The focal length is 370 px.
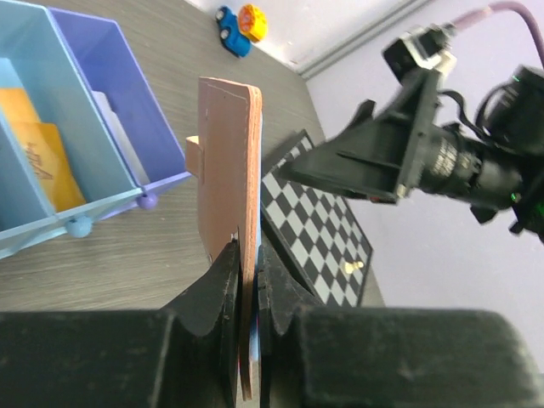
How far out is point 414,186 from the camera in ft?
0.92

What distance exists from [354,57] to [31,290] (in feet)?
2.90

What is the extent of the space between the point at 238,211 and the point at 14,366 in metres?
0.09

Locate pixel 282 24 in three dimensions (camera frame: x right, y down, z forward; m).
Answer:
(0.022, -0.390, 0.796)

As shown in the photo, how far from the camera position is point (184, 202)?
433 mm

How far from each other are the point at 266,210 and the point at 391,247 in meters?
0.43

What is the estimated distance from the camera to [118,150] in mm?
287

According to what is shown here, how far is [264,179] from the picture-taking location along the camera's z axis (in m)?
0.56

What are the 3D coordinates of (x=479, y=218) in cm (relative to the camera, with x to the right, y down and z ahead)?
(19.4, 1.3, 35.1)

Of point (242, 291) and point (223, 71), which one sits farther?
point (223, 71)

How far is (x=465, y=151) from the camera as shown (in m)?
0.31

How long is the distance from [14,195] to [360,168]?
240 mm

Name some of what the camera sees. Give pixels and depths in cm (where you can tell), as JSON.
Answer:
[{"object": "blue divided tray", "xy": [105, 200], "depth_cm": 25.5}, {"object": "tan card holder", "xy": [229, 170]}]

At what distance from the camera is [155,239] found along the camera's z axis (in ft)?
1.24

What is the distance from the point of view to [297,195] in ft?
2.09

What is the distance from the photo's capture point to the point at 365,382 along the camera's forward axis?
0.03m

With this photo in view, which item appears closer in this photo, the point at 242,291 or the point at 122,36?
the point at 242,291

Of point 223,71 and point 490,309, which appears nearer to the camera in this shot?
point 223,71
